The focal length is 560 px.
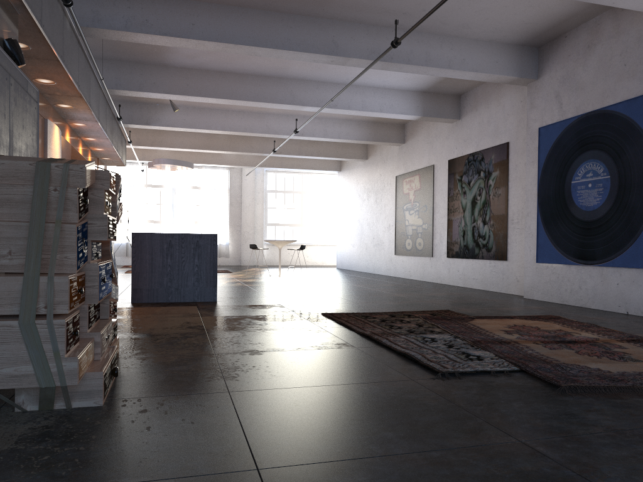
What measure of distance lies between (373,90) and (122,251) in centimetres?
1293

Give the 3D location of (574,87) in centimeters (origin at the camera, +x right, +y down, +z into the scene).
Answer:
(328, -237, 794)

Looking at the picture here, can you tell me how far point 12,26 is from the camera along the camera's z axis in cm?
445

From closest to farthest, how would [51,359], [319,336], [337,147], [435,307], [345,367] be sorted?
[51,359] → [345,367] → [319,336] → [435,307] → [337,147]

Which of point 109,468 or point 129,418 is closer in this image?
point 109,468

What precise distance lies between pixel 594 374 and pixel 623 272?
4105 mm

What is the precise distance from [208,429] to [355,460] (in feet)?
2.36

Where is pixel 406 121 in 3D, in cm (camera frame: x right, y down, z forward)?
(154, -332, 1401)

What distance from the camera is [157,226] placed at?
20.8m

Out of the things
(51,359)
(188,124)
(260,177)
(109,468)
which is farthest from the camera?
(260,177)

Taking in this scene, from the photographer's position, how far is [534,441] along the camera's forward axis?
7.68ft

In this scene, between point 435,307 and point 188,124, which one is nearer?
point 435,307

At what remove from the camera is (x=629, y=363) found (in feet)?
12.6

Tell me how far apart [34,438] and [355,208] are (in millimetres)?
16123

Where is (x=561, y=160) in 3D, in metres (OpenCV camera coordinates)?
(3.18, -1.37, 8.20)

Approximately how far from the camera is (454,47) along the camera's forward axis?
8.32 metres

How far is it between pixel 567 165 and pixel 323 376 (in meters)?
6.04

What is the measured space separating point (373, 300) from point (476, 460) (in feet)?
20.1

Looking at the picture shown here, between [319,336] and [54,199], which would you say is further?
[319,336]

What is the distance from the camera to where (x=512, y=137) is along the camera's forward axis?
9.79 meters

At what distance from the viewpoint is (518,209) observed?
9578 mm

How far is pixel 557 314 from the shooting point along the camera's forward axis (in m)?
6.81

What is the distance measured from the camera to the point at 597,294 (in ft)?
24.5
